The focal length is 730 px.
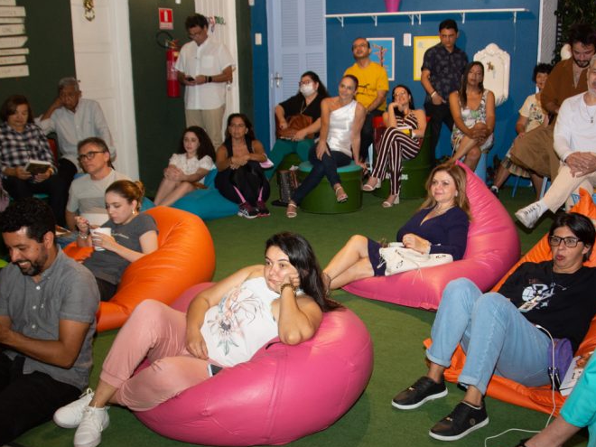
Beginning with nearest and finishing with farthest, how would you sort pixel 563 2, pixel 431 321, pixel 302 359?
1. pixel 302 359
2. pixel 431 321
3. pixel 563 2

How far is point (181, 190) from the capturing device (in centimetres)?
681

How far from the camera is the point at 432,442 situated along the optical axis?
9.84 ft

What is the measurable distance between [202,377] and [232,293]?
38 centimetres

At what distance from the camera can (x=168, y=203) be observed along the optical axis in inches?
266

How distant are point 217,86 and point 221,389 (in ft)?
19.3

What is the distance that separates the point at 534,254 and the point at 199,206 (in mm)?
3512

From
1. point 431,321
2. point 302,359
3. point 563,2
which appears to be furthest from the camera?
point 563,2

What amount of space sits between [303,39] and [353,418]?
23.4ft

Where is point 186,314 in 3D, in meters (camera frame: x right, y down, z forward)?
(-0.48, 0.39, 3.15)

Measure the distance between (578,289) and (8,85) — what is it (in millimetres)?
5329

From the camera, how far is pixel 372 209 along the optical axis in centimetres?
713

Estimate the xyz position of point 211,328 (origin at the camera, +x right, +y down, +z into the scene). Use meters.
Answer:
(-0.36, 0.44, 3.06)

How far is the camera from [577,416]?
2.21 m

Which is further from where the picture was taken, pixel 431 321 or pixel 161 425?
pixel 431 321

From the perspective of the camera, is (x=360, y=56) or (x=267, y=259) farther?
(x=360, y=56)

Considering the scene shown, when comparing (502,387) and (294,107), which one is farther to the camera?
(294,107)

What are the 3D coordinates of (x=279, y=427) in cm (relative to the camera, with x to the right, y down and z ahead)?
(-7, 81, 286)

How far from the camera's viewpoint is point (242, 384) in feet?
9.21

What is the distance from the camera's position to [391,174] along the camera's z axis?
7.31m

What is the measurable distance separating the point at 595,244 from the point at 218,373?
2.23 meters

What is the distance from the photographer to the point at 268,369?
2.84 metres

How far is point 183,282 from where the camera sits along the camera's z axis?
4.28m
